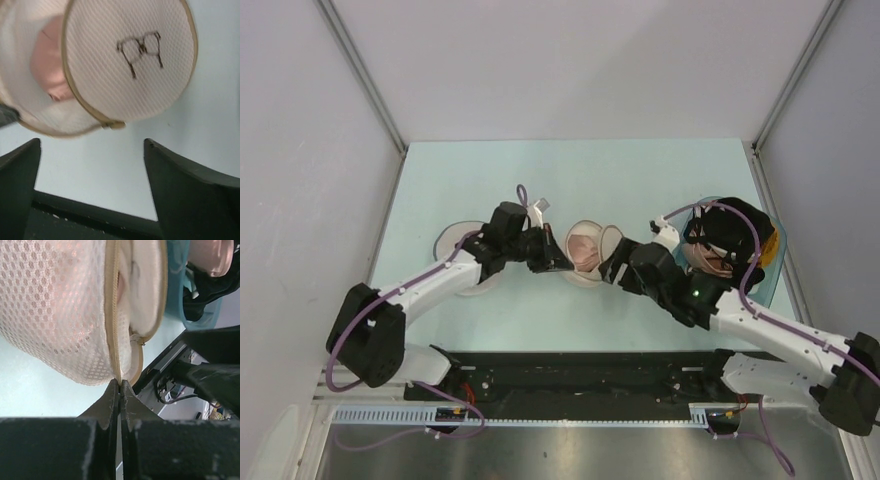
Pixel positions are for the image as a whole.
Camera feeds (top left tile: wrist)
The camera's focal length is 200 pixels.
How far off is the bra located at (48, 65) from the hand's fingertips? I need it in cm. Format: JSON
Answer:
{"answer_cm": 10.9}
